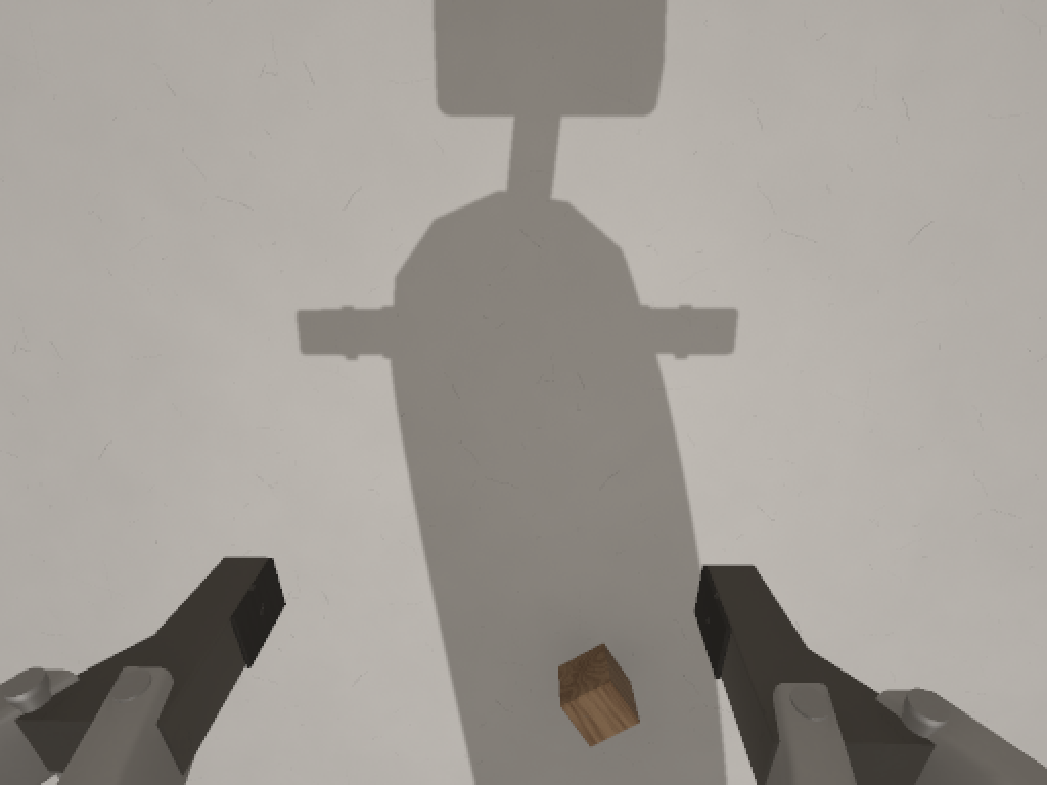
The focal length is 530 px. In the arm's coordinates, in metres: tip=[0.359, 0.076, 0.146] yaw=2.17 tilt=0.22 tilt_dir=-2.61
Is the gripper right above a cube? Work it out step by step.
Cube: at (598, 696)
Where the gripper would land: (513, 406)
Offset right in the image ≈ 0.037 m
Offset up in the image ≈ -0.122 m
Image right, in the arm's axes = (cos(yaw), sin(yaw)) = (cos(2.17), sin(2.17)) = (-0.564, 0.826)
Image up, in the arm's axes = (-sin(yaw), cos(yaw)) = (-0.826, -0.564)
Move = offset right * image right + offset up * image up = 0.037 * (-0.564, 0.826) + (-0.122) * (-0.826, -0.564) = (0.080, 0.099) m
Goal = tip + move = (0.359, 0.076) + (0.080, 0.099) = (0.439, 0.175) m
Length of the move = sqrt(0.080^2 + 0.099^2) = 0.127 m
Lined up (within 0.02 m)? 0.127 >= 0.02, so no
